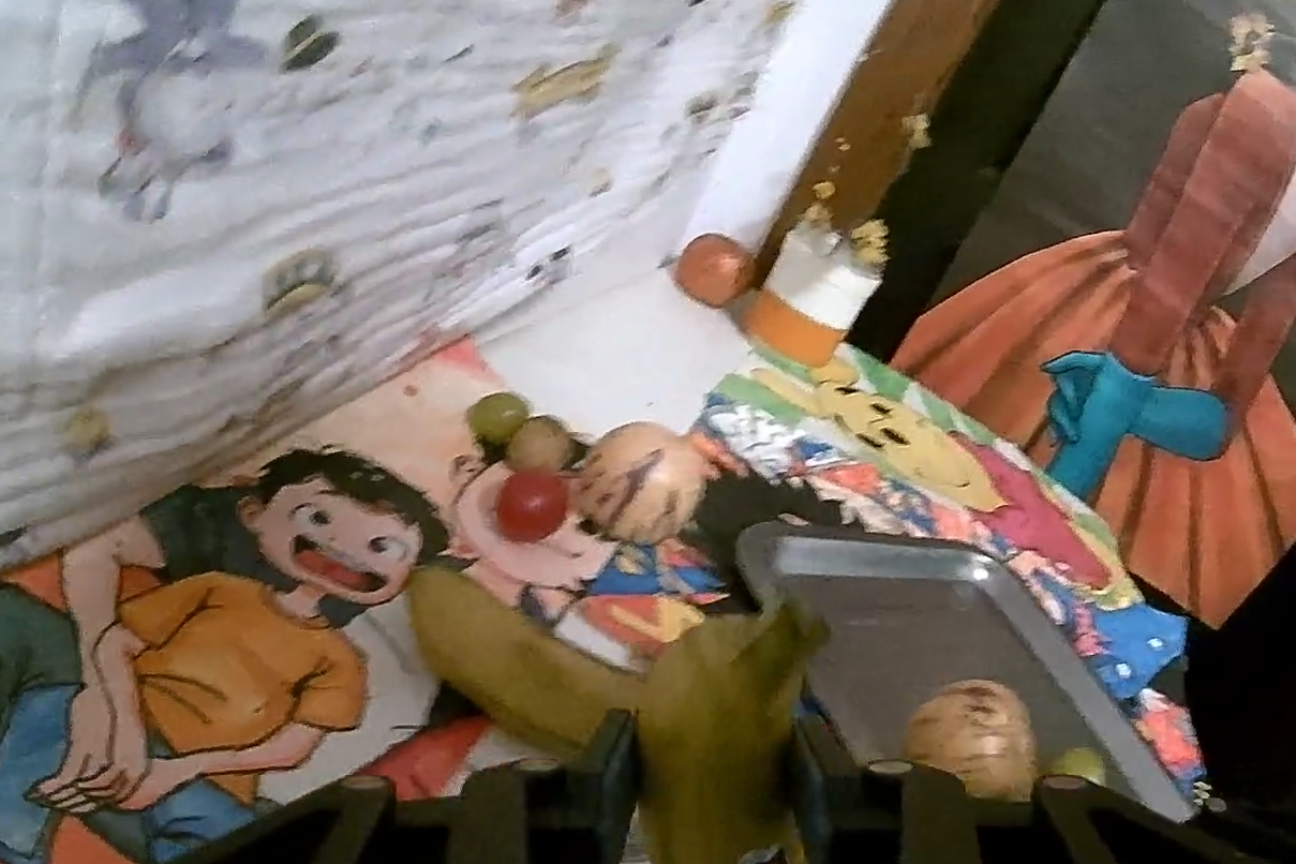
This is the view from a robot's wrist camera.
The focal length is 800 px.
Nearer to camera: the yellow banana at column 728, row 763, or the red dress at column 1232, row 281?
The yellow banana.
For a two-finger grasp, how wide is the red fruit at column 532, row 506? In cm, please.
3 cm.
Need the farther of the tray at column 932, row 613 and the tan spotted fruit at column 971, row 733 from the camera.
The tray.
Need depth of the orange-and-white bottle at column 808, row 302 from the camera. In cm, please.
60 cm.
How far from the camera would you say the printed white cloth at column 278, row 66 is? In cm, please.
14 cm.
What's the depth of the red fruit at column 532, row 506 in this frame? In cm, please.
30 cm.
